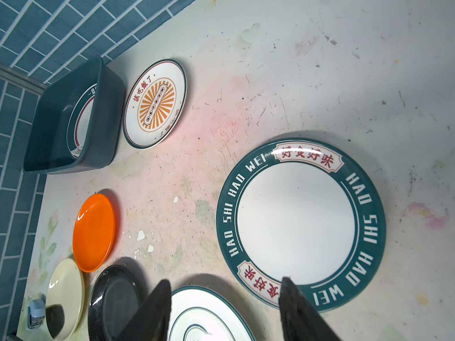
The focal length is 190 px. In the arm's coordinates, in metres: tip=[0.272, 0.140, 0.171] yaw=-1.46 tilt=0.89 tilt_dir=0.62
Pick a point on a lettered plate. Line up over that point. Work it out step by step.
Lettered plate: pixel (301, 219)
Where the gripper would land: (288, 258)
Offset right in the picture ≈ 0.019 m
Offset up in the picture ≈ 0.040 m
Picture right, in the arm's axes = (cos(yaw), sin(yaw)) = (cos(-1.46), sin(-1.46)) = (0.111, -0.994)
Picture up, in the arm's axes = (-sin(yaw), cos(yaw)) = (0.994, 0.111)
Move = offset right * picture right + offset up * picture up = 0.019 * (0.111, -0.994) + 0.040 * (0.994, 0.111) = (0.042, -0.014) m
New position = tip + move = (0.272, 0.140) + (0.042, -0.014) = (0.314, 0.126) m
Length of the move = sqrt(0.042^2 + (-0.014)^2) = 0.044 m
Lined up already (within 0.02 m)? 0.044 >= 0.02, so no
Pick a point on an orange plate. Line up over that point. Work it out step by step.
Orange plate: pixel (94, 224)
Where the gripper would land: (288, 258)
Offset right in the picture ≈ -0.412 m
Offset up in the picture ≈ 0.051 m
Picture right, in the arm's axes = (cos(yaw), sin(yaw)) = (cos(-1.46), sin(-1.46)) = (0.111, -0.994)
Picture up, in the arm's axes = (-sin(yaw), cos(yaw)) = (0.994, 0.111)
Move = offset right * picture right + offset up * picture up = -0.412 * (0.111, -0.994) + 0.051 * (0.994, 0.111) = (0.005, 0.415) m
New position = tip + move = (0.272, 0.140) + (0.005, 0.415) = (0.277, 0.555) m
Length of the move = sqrt(0.005^2 + 0.415^2) = 0.415 m
Lined up already (within 0.02 m)? 0.415 >= 0.02, so no
